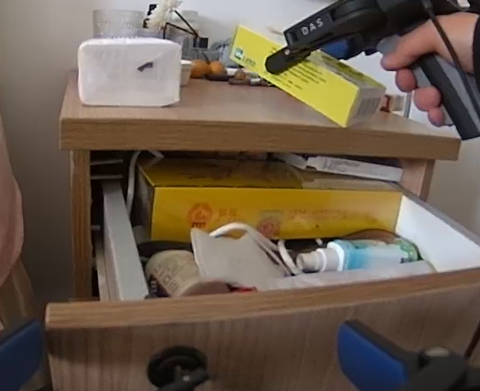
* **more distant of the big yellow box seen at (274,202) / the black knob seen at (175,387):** the big yellow box
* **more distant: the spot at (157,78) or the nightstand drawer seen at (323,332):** the spot at (157,78)
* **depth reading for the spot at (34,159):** 0.753 m
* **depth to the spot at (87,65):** 0.367 m
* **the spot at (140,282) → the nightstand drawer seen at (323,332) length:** 0.126 m
